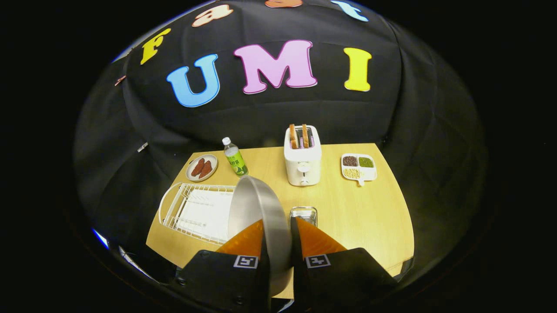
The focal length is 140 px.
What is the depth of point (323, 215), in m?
0.411
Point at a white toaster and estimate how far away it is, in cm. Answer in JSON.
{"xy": [302, 161], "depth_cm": 41.4}
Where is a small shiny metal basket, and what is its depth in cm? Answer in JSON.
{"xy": [303, 214], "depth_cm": 37.9}
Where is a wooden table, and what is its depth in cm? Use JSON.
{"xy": [365, 212], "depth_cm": 38.3}
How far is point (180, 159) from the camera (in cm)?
89.8
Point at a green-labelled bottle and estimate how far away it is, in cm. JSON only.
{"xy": [235, 157], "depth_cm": 50.9}
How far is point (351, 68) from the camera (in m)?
0.462
